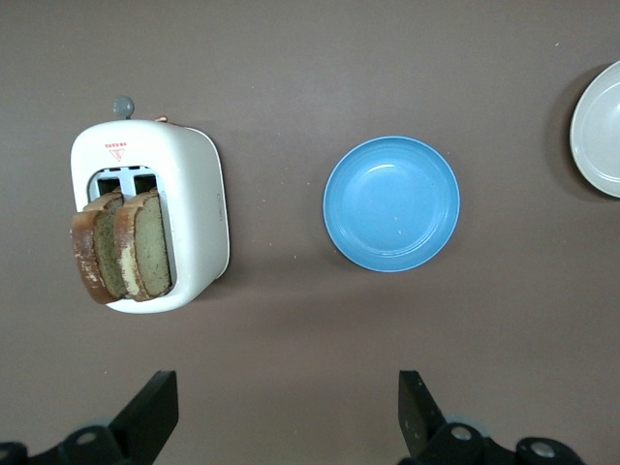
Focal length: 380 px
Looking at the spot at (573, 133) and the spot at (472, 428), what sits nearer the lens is the spot at (472, 428).
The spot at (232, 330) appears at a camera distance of 61.3 cm.
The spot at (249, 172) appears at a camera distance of 56.7 cm.
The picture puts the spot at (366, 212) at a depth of 56.7 cm.
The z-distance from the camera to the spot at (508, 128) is 54.6 cm.
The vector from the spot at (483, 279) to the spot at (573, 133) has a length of 24.5 cm.
